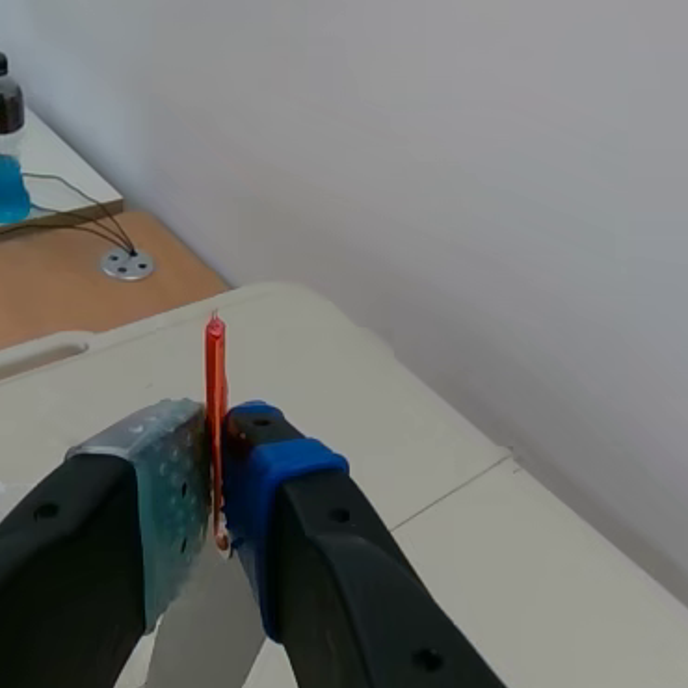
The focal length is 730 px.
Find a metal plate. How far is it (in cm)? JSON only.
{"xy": [119, 266], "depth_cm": 102.3}
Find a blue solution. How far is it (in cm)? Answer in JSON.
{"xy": [4, 192], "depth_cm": 102.9}
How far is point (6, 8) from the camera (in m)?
1.239
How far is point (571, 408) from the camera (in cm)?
68.6
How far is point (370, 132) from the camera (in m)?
0.748
